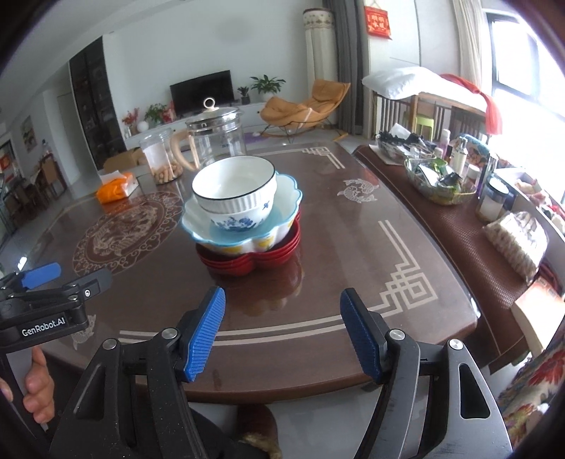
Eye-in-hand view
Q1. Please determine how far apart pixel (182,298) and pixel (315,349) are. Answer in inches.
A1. Approximately 7.8 inches

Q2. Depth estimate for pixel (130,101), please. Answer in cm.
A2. Approximately 218.6 centimetres

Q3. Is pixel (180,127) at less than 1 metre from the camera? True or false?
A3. False

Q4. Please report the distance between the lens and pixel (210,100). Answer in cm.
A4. Approximately 47.9 centimetres

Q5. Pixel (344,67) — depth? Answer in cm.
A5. Approximately 190.0 centimetres

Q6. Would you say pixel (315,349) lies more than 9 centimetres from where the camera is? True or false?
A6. True

